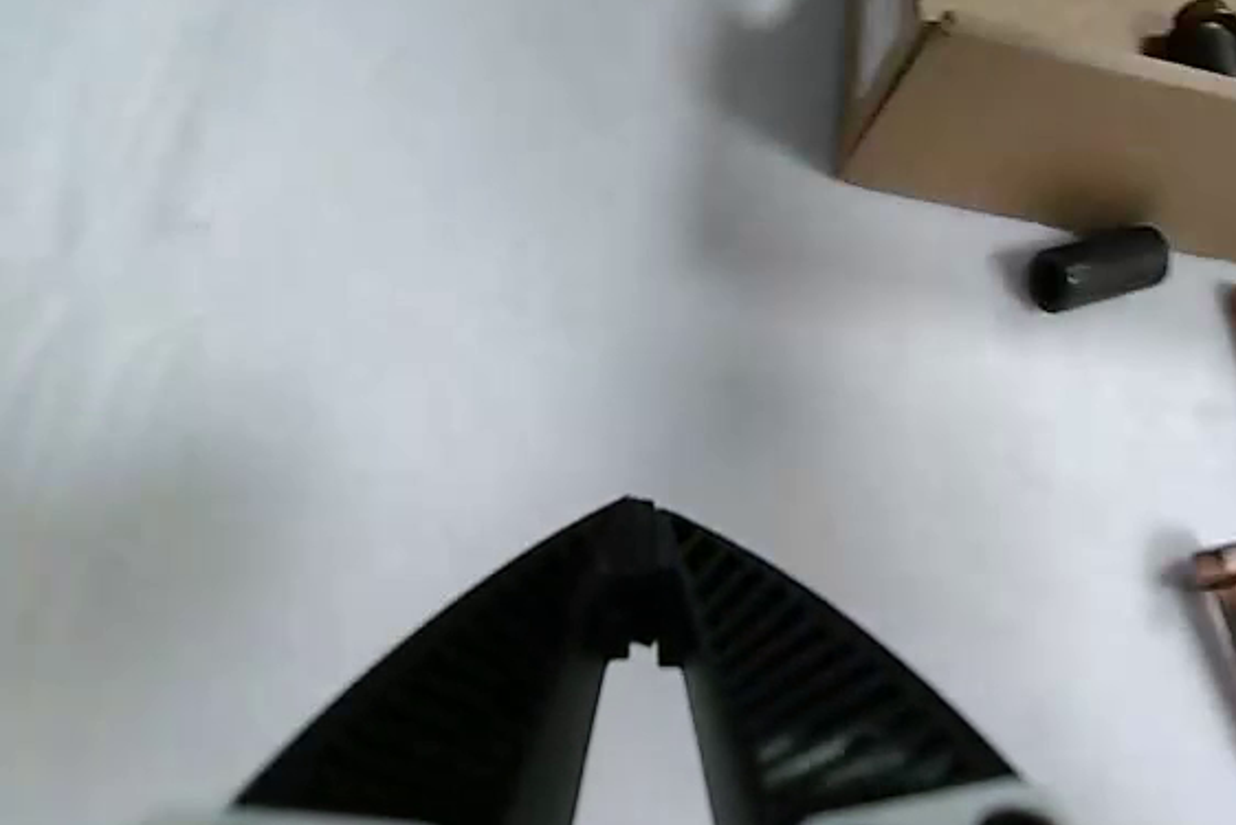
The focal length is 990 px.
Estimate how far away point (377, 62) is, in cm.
25.3
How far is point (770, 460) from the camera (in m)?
0.23
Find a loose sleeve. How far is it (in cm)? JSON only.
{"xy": [1100, 265], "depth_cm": 25.9}
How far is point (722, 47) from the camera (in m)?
0.28
